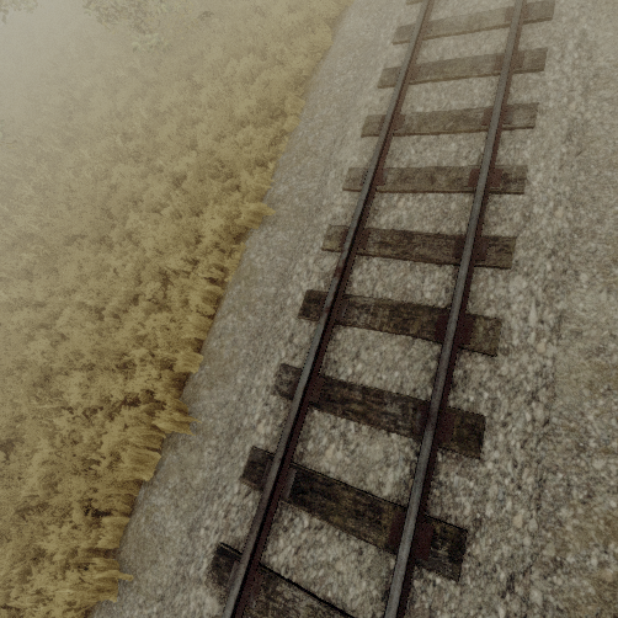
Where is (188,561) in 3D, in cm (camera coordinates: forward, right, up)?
(485, -136, -289)

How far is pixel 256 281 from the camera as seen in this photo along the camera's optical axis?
612 cm

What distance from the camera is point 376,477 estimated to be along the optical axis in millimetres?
4215

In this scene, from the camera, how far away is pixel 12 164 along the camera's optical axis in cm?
1152

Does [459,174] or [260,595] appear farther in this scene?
[459,174]

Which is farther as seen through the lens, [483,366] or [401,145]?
[401,145]

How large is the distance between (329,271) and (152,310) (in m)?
3.87

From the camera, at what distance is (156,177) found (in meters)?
8.46

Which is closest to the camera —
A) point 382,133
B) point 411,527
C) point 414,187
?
point 411,527

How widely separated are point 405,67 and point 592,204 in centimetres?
356

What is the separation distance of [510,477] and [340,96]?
645 cm

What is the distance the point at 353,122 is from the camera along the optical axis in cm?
631

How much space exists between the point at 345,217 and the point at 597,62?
4.07m

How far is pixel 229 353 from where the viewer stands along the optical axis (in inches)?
230

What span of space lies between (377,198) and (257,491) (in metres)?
4.07

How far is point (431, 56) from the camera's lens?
20.0 ft

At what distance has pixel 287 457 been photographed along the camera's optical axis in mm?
4634

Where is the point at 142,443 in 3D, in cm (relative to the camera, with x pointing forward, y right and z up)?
(595, -235, -190)

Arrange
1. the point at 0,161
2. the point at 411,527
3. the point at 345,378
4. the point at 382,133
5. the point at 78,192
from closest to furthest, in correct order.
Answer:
the point at 411,527
the point at 345,378
the point at 382,133
the point at 78,192
the point at 0,161

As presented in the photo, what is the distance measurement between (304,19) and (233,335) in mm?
7418

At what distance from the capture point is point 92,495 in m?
5.80

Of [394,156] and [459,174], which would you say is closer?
[459,174]

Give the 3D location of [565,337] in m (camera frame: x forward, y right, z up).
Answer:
(3.99, 2.71, -0.30)
